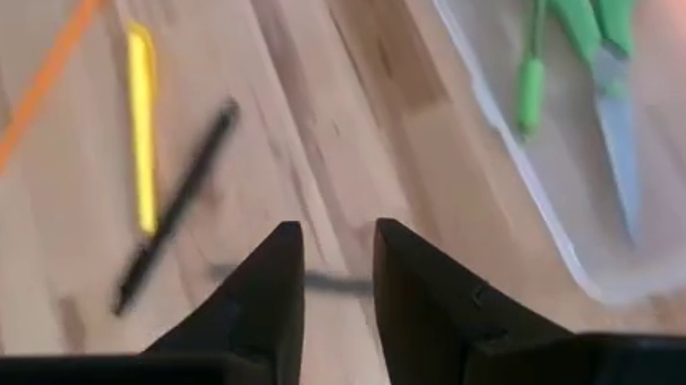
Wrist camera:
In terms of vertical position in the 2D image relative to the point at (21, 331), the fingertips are further up.
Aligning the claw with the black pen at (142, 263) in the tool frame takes 94 millimetres left and 116 millimetres down.
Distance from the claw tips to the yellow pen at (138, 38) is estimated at 269 millimetres.
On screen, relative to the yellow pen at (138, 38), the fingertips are lower.
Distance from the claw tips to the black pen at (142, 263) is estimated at 227 millimetres.
